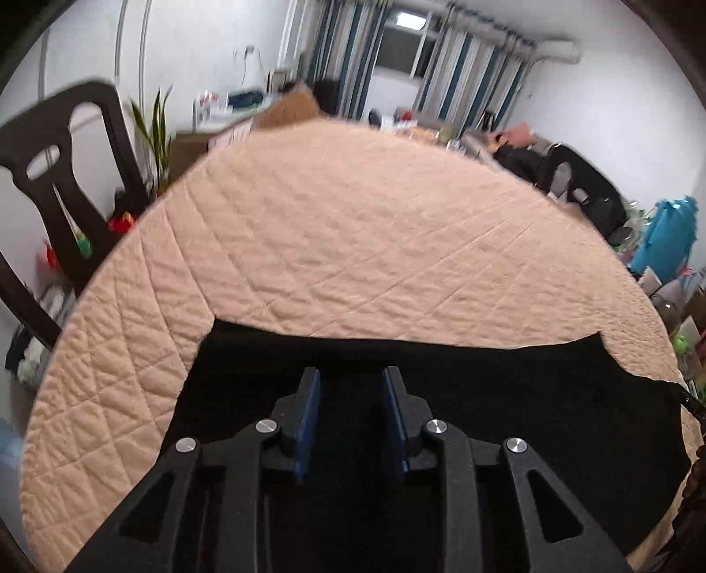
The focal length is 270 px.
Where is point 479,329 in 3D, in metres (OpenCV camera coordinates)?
(0.097, 0.019, 0.185)

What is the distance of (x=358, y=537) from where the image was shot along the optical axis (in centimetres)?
8.6

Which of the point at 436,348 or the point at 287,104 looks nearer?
the point at 436,348

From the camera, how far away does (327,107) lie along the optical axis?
9.615ft

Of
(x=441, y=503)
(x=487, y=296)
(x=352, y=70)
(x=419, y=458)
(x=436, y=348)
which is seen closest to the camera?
(x=441, y=503)

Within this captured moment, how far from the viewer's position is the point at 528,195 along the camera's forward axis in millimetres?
473

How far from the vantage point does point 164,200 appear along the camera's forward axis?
0.21 m

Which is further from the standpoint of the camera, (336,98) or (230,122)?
(336,98)

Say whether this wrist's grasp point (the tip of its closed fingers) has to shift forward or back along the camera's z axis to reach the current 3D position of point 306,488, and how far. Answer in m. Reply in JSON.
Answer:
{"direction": "back", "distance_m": 0.031}

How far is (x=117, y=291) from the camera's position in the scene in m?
0.14

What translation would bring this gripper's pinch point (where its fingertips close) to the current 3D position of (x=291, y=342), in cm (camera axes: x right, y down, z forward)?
(-3.2, -1.3, 1.7)

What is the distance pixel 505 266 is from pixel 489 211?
128mm

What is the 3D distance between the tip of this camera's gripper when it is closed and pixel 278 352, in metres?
0.04

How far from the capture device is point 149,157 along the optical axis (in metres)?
1.05

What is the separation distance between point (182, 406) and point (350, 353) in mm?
96

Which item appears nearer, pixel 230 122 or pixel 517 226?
pixel 517 226

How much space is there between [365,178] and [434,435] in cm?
30.4

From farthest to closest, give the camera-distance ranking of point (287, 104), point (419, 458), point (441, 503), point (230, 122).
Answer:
point (230, 122)
point (287, 104)
point (419, 458)
point (441, 503)

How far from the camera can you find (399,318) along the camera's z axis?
17.7cm

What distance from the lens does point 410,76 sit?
107.50 inches

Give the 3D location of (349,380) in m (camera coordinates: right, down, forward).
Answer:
(0.001, 0.040, 0.140)

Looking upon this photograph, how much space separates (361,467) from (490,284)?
0.19 metres

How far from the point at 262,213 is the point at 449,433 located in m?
0.22

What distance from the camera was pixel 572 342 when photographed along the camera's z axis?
19.2 centimetres

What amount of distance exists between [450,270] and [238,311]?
17.2 cm

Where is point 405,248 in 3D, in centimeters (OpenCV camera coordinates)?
(4.9, -4.8, 22.8)

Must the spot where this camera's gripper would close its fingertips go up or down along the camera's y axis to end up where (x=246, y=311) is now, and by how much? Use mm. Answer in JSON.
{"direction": "up", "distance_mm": 30}
